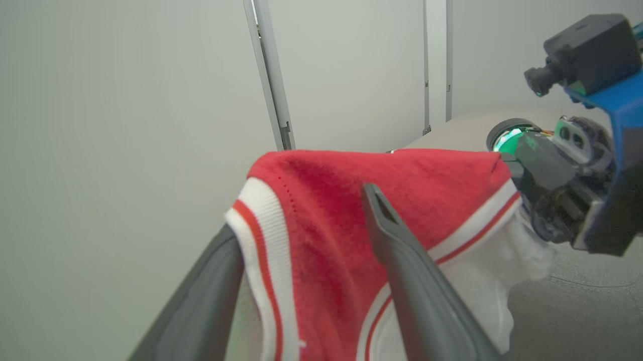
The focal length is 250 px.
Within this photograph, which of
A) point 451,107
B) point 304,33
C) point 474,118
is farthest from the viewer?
point 451,107

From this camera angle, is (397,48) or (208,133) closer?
(208,133)

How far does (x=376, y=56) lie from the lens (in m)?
1.05

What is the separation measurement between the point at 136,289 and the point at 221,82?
526 mm

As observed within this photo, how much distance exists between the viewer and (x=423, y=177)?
4.95 inches

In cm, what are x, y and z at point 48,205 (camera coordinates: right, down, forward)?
(-49.4, 5.9, 41.7)

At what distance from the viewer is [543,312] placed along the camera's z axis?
30.1 centimetres

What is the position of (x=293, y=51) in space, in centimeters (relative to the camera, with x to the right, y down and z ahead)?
(-8.8, -37.6, 75.0)

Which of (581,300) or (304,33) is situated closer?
(581,300)

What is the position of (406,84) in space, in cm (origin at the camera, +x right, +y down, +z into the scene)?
(44.5, -46.3, 127.9)

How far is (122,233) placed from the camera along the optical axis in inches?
19.96

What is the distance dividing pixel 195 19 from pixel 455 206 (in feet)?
2.18

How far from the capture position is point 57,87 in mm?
404

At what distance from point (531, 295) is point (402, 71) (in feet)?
3.76

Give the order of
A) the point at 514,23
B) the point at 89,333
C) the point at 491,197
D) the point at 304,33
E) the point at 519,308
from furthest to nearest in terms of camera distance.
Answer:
the point at 514,23
the point at 304,33
the point at 89,333
the point at 519,308
the point at 491,197

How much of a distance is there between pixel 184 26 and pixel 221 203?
433 millimetres

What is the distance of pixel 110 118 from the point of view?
0.47 m

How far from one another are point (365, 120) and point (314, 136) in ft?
1.01

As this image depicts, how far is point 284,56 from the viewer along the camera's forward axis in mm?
733

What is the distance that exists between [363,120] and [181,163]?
0.74 metres

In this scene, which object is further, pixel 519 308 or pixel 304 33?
pixel 304 33

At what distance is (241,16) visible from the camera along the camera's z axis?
2.046 ft

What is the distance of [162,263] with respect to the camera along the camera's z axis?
0.57 meters
